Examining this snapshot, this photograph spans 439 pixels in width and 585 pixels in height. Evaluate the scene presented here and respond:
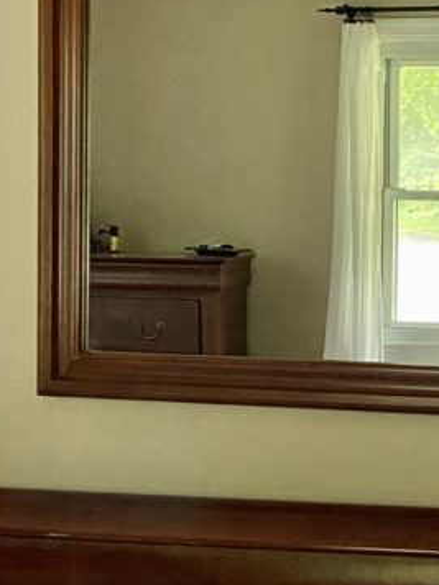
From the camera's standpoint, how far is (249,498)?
79.8 inches

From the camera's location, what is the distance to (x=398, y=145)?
1.96 meters

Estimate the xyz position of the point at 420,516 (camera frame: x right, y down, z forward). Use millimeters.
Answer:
(294, 329, 1917)

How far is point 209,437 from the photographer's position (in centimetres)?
205

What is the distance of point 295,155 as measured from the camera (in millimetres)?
2006

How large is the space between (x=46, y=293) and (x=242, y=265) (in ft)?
1.01

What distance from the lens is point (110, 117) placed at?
2047 millimetres

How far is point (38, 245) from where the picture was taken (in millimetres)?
2072

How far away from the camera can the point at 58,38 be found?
2045 mm

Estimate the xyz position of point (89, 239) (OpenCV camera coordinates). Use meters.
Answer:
(-0.20, -0.08, 2.06)

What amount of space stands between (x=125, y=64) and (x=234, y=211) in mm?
277

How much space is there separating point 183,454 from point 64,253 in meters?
0.36

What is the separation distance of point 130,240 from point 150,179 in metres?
0.10

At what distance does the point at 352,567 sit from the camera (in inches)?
74.8

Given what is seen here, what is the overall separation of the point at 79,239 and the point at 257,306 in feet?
0.96

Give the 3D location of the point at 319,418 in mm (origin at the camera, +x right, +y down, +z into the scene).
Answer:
(153, 192, 2008)

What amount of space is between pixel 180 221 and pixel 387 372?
389 millimetres

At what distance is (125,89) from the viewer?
80.6 inches
